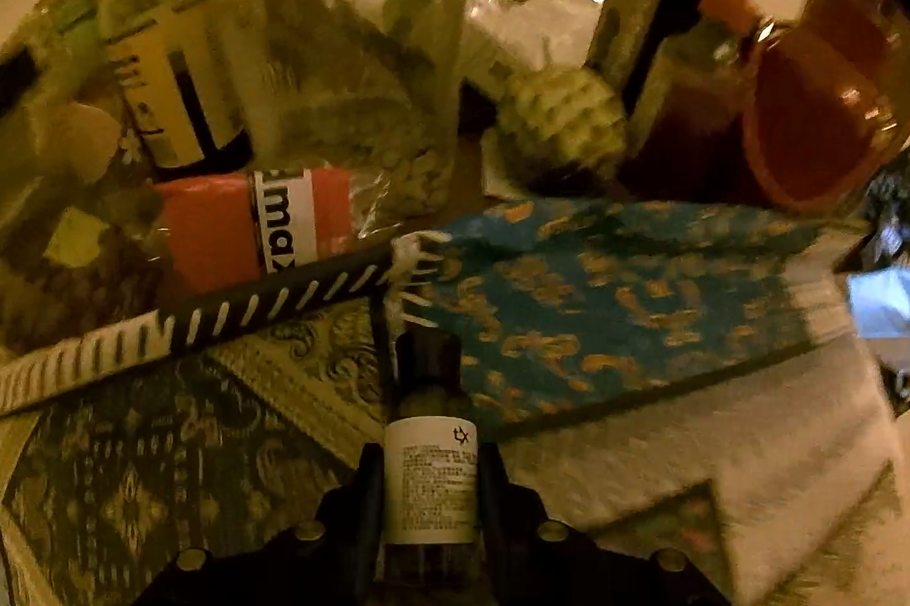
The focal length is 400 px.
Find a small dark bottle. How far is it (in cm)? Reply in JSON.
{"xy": [429, 435], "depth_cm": 11.1}
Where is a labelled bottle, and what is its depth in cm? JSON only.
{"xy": [167, 64], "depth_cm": 11.8}
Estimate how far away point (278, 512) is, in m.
0.125
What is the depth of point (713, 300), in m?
0.162
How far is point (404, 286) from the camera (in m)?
0.145
